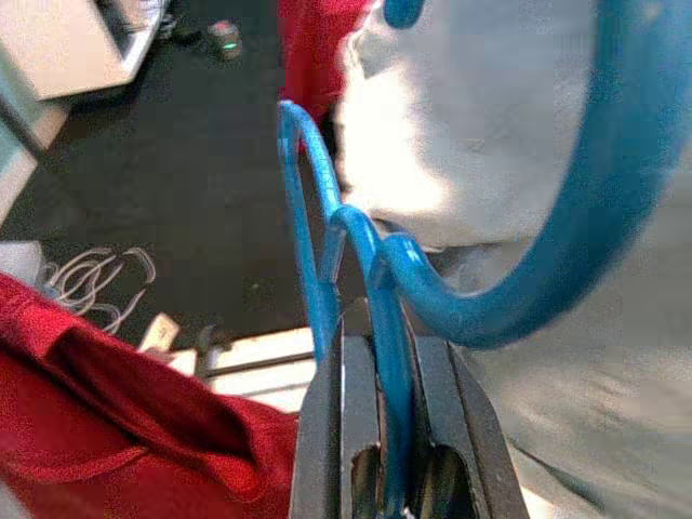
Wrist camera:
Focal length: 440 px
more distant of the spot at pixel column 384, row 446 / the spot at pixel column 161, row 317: The spot at pixel column 161, row 317.
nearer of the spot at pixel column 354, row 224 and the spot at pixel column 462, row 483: The spot at pixel column 462, row 483.
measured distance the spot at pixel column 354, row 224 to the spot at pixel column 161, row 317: 103.2 cm.
